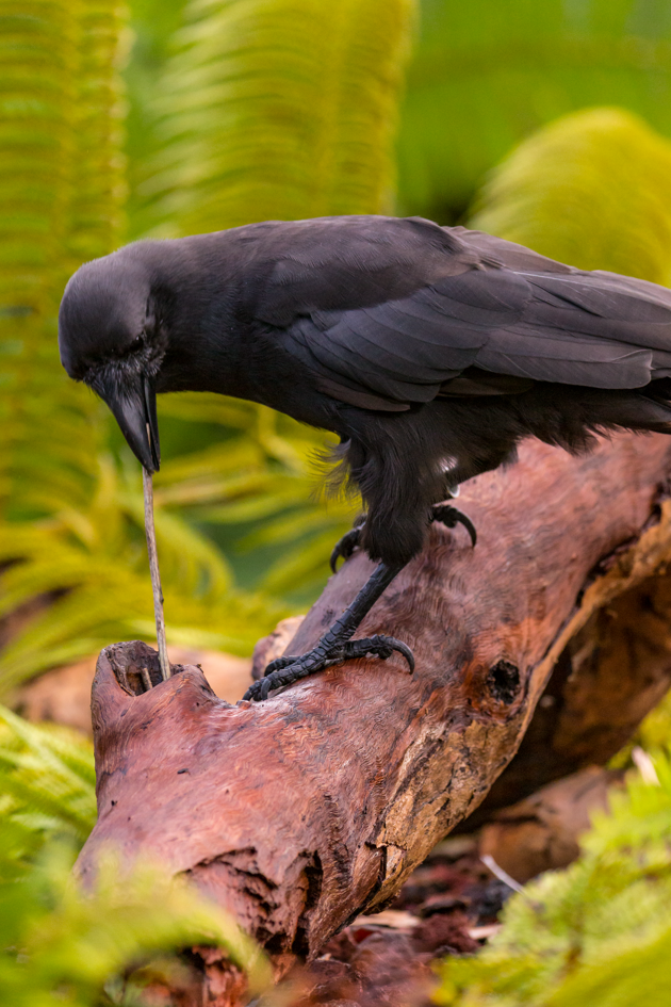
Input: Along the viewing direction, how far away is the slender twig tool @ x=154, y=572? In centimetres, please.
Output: 60.1
